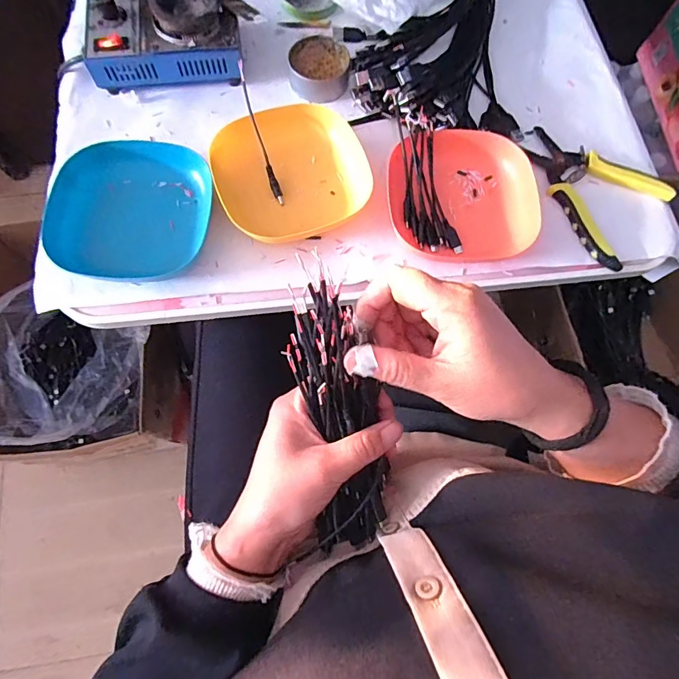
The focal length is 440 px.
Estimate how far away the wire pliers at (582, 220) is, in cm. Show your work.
Edge pixels: (515, 134), (676, 196)
Real size parallel to the image plane ≈ 17.4 cm
Size in the image = √((676 − 515)² + (196 − 134)²) = 173 px
Distance = focal length × real size ÷ size in the image = 440 × 17.4 ÷ 173 = 44.3 cm
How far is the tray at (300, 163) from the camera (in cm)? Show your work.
Edge pixels: (210, 171), (372, 171)
Real size parallel to the image plane ≈ 15.5 cm
Size in the image = 372 − 210 = 162 px
Distance = focal length × real size ÷ size in the image = 440 × 15.5 ÷ 162 = 42.1 cm
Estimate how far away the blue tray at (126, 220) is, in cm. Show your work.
Edge pixels: (44, 211), (211, 211)
Real size parallel to the image plane ≈ 15.3 cm
Size in the image = 211 − 44 = 167 px
Distance = focal length × real size ÷ size in the image = 440 × 15.3 ÷ 167 = 40.3 cm
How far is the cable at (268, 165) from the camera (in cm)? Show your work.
Edge pixels: (238, 64), (281, 205)
Real size parallel to the image plane ≈ 14.3 cm
Size in the image = √((281 − 238)² + (205 − 64)²) = 147 px
Distance = focal length × real size ÷ size in the image = 440 × 14.3 ÷ 147 = 42.8 cm
